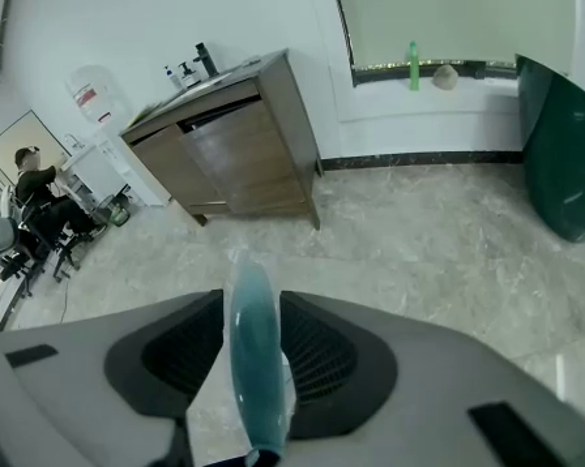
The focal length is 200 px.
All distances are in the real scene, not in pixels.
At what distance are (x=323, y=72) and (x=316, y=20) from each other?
244 mm

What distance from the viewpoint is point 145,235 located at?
1.357 metres

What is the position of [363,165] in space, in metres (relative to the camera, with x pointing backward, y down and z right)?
(-1.184, -0.412, 0.455)

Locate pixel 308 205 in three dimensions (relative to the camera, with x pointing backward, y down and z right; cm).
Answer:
(-87.7, -12.3, 7.4)

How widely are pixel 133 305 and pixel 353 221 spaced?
1.373 meters

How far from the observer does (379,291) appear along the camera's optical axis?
2.580ft

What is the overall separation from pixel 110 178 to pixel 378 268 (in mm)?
2402

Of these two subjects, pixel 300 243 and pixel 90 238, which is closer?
pixel 300 243

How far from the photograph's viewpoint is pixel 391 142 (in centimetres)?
102.4

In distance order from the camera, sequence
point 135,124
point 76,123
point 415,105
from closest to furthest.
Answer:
point 135,124
point 415,105
point 76,123

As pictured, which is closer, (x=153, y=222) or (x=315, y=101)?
(x=315, y=101)

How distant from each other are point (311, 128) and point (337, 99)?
0.214m

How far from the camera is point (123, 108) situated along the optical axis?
3.140 ft

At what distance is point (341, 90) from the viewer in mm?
829

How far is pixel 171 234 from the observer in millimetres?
1283

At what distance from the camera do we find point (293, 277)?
909 millimetres

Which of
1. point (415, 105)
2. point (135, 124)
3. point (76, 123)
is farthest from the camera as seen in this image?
point (76, 123)

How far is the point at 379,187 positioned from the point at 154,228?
5.437ft

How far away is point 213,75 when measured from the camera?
748mm

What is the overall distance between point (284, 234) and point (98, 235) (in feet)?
7.112

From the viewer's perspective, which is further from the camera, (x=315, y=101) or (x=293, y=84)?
(x=315, y=101)

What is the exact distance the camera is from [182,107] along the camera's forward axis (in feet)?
1.767

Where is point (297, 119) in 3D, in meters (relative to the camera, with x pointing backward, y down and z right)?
(-0.765, -0.485, 0.035)
